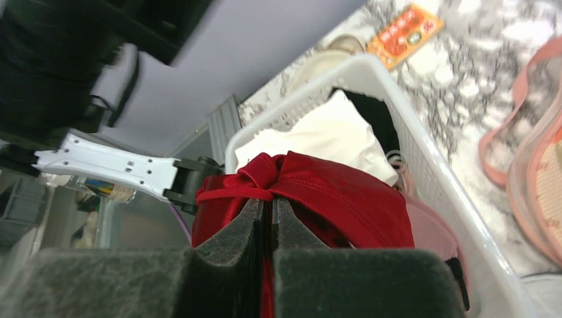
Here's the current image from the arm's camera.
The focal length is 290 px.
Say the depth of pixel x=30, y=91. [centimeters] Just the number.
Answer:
17.3
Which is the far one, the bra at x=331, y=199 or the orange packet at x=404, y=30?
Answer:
orange packet
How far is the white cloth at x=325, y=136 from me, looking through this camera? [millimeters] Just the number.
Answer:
367
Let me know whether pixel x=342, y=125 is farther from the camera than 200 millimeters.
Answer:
yes
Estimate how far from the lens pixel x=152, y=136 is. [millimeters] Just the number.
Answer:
733
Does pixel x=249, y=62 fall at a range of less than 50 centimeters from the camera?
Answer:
no
